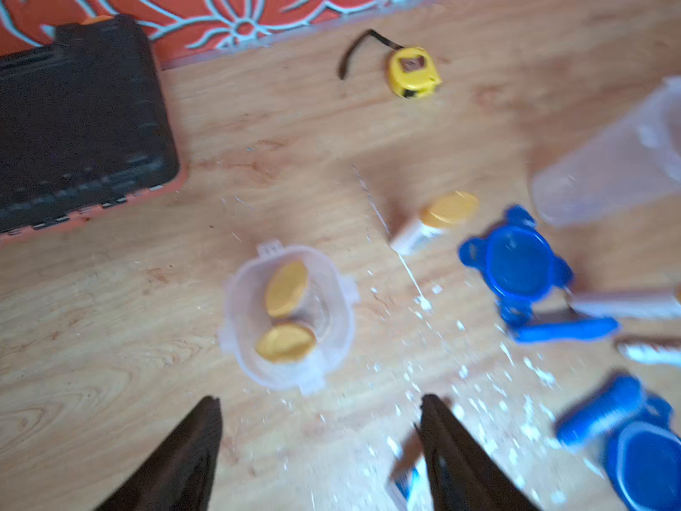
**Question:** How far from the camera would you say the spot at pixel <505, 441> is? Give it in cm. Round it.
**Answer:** About 31 centimeters.

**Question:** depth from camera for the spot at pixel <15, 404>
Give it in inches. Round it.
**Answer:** Its depth is about 10 inches.

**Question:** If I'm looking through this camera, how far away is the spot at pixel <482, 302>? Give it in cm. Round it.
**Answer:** That's 34 centimeters.

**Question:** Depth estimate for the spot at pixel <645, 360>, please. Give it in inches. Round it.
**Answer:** I'd estimate 13 inches.

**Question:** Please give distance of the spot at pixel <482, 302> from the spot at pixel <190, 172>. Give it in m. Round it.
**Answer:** That's roughly 0.36 meters.

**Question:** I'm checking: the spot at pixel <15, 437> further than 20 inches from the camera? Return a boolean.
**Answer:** false

